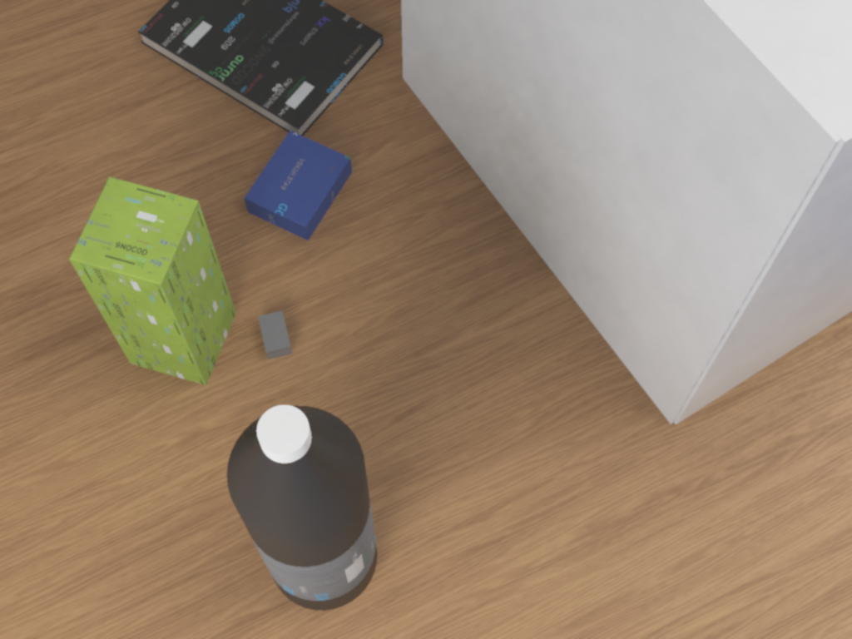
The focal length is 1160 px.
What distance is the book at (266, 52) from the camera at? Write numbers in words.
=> one hundred fourteen centimetres
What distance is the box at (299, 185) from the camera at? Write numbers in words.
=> one hundred six centimetres
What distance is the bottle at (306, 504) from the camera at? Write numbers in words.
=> seventy centimetres
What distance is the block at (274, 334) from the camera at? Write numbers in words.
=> one hundred one centimetres
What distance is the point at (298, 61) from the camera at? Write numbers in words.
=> one hundred thirteen centimetres
